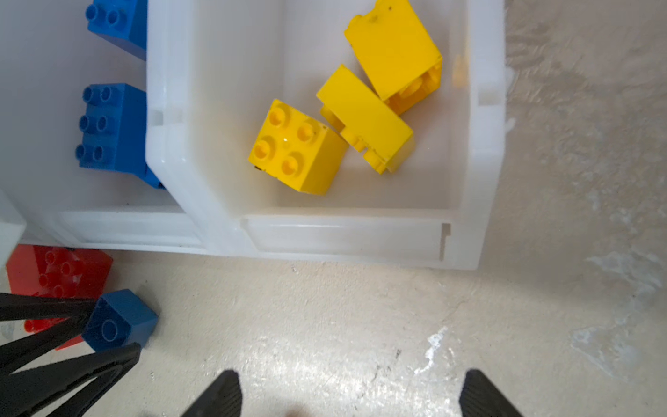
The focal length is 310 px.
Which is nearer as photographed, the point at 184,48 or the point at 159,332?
the point at 184,48

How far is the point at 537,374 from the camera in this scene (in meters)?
0.153

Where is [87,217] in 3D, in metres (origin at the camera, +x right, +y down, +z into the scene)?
(-0.137, 0.005, 0.186)

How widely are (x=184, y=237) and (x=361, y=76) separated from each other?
128 millimetres

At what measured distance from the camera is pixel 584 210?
14.8 centimetres

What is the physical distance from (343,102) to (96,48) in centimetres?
17.4

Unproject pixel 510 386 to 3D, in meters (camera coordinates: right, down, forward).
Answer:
(0.092, 0.086, 0.157)

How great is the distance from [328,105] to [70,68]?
6.40 inches

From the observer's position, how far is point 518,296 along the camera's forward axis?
15.7 cm

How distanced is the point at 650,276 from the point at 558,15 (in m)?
0.127

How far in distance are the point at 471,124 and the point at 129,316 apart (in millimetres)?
229

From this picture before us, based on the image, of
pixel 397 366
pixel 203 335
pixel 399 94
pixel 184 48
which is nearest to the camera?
pixel 184 48

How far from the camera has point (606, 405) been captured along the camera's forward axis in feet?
0.471

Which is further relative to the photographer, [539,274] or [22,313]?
[22,313]

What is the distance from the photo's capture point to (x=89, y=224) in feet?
0.616

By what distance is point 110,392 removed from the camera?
238 millimetres

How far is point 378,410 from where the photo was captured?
0.583ft

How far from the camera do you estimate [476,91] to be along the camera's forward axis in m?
0.093

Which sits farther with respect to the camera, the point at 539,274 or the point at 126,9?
the point at 126,9

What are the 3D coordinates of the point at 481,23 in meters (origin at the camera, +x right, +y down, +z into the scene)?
(0.045, -0.052, 0.093)

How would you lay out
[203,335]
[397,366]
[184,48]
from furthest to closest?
[203,335] → [397,366] → [184,48]

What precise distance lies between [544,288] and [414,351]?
0.074 metres

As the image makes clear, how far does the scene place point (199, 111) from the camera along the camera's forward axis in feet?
0.421
